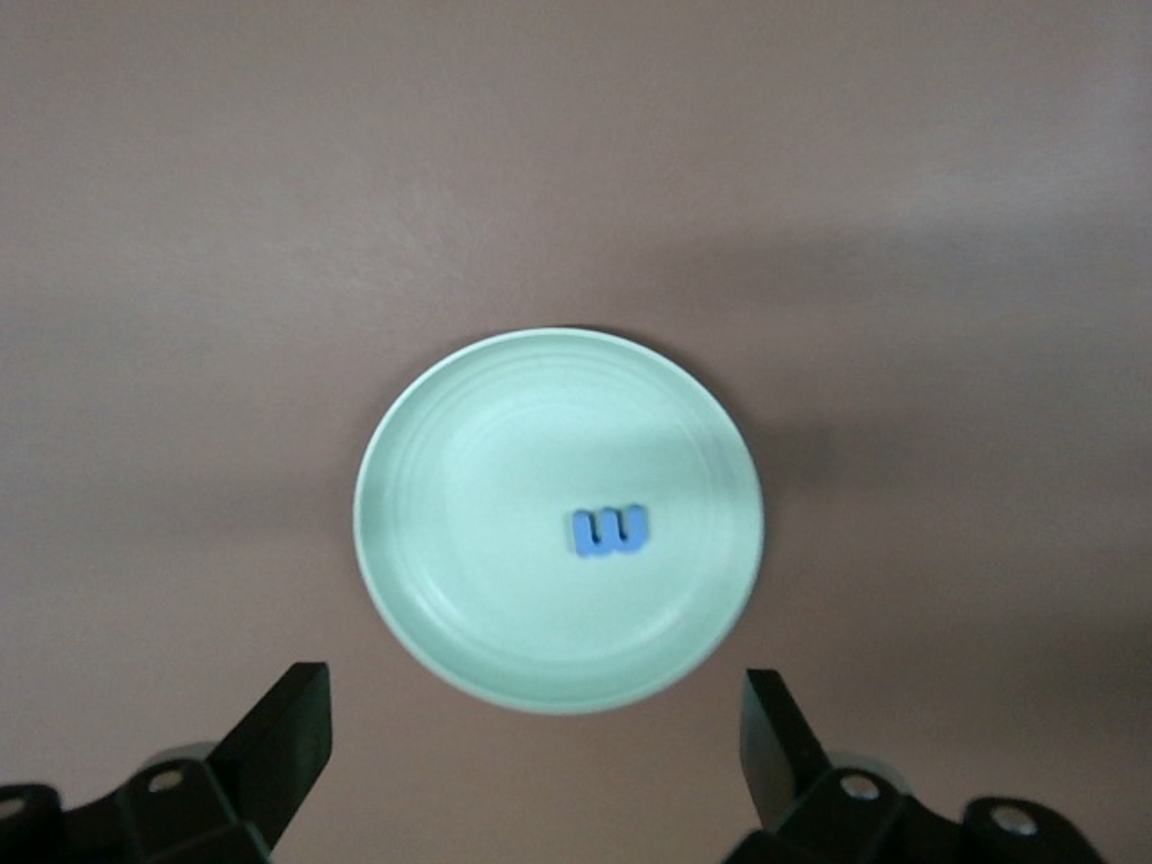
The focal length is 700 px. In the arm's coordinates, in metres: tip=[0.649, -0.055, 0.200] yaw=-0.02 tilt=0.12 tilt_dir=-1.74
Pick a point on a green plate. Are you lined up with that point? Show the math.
Green plate: pixel (558, 521)
Spot straight below the gripper: (568, 482)
Offset right in the image ~ -0.005 m
Offset up in the image ~ -0.021 m
Image right, in the arm's axes = (cos(yaw), sin(yaw)) = (cos(-0.02), sin(-0.02)) = (1.000, -0.020)
Image up, in the arm's axes = (-sin(yaw), cos(yaw)) = (0.020, 1.000)
Move = offset right * image right + offset up * image up = -0.005 * (1.000, -0.020) + (-0.021) * (0.020, 1.000) = (-0.005, -0.021) m
Target = tip + move = (0.649, -0.055) + (-0.005, -0.021) = (0.644, -0.076) m
Length of the move = sqrt((-0.005)**2 + (-0.021)**2) = 0.022 m
Lined up (within 0.02 m)? 0.022 >= 0.02, so no
